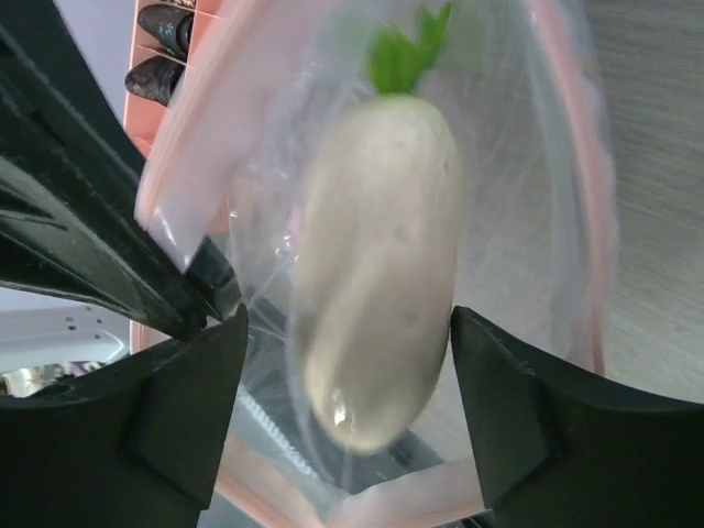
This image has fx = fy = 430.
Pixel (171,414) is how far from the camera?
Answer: The estimated depth of pixel (171,414) from the camera is 90 mm.
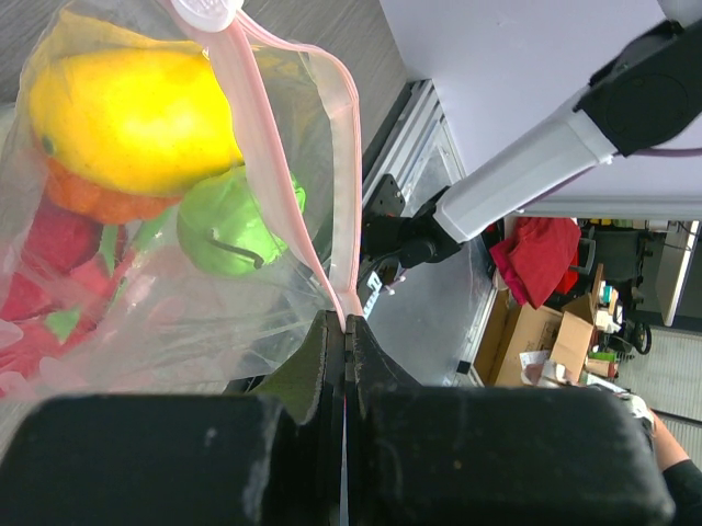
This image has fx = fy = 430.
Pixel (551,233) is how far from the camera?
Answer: The estimated depth of pixel (551,233) from the camera is 956 mm.
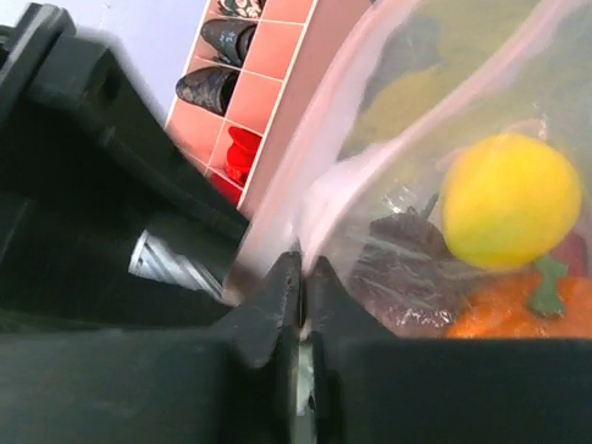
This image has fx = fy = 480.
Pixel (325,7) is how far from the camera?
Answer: The estimated depth of pixel (325,7) from the camera is 441 mm.
